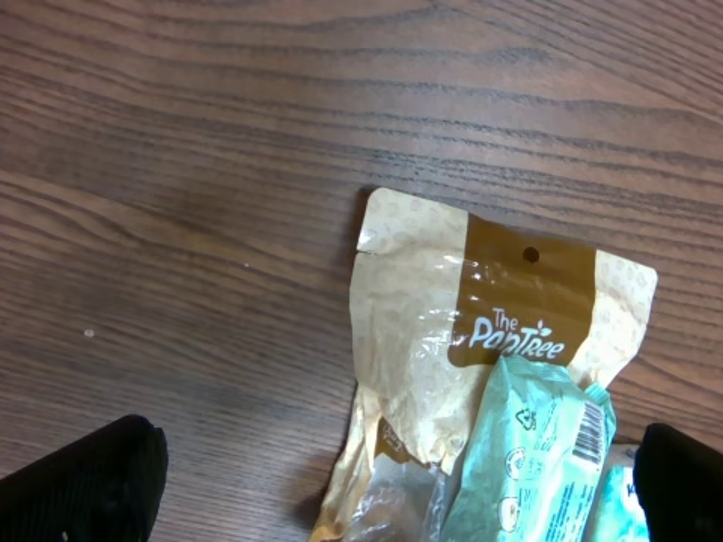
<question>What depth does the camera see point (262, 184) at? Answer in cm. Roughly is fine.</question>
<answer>22 cm.</answer>
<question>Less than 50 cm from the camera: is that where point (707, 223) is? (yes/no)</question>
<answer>Yes.</answer>
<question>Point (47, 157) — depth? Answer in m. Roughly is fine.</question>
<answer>0.21 m.</answer>
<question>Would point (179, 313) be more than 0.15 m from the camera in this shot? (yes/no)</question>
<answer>Yes.</answer>
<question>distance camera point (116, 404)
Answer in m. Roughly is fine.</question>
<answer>0.23 m.</answer>
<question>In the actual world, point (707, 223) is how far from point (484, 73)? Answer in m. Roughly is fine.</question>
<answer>0.14 m.</answer>
